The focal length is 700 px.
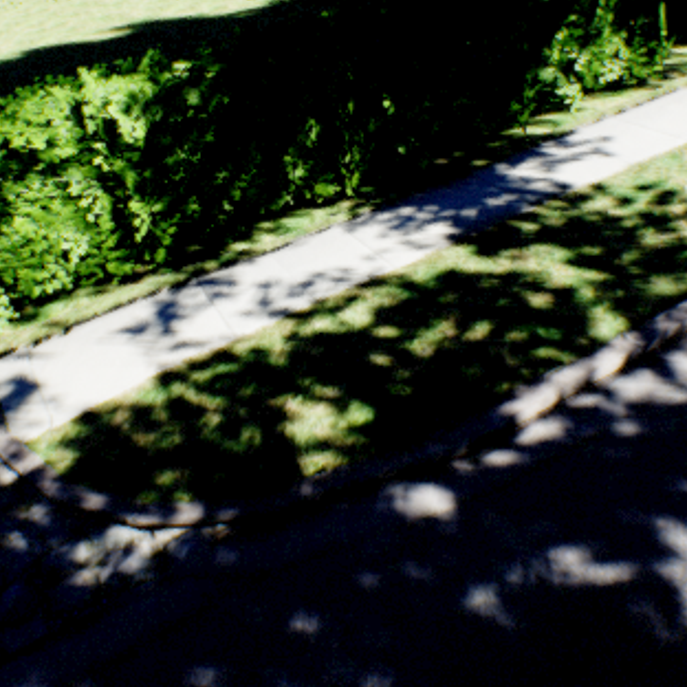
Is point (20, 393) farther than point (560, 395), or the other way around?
point (20, 393)

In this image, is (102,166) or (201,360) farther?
(102,166)

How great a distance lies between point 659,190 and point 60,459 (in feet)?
20.2

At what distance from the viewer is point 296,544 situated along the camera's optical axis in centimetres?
470

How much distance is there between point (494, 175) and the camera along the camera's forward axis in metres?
8.05

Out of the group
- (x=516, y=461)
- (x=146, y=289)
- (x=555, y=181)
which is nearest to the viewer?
(x=516, y=461)

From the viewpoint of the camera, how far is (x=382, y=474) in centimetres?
496

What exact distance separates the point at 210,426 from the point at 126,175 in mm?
2821

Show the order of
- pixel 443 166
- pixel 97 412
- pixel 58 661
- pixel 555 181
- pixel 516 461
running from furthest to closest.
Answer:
pixel 443 166 > pixel 555 181 > pixel 97 412 > pixel 516 461 > pixel 58 661

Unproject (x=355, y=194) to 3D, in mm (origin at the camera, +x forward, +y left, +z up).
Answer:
(8354, -139, 1815)

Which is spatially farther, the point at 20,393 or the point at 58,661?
the point at 20,393

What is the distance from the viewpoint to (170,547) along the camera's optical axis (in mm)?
4804

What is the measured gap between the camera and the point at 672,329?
18.6 feet

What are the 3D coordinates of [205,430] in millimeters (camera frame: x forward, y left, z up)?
(5454, 1044, -614)

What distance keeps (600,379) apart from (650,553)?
1.42 metres

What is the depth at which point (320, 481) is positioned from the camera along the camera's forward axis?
16.2 ft

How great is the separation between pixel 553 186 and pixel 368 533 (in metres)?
4.65

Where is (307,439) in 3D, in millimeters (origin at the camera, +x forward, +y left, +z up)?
(5252, 273, -642)

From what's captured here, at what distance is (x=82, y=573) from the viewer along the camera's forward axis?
472 centimetres

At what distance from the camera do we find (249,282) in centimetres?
696

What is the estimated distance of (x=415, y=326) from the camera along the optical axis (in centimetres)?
608

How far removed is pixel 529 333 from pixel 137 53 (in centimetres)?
1369

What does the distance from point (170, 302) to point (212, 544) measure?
9.20ft
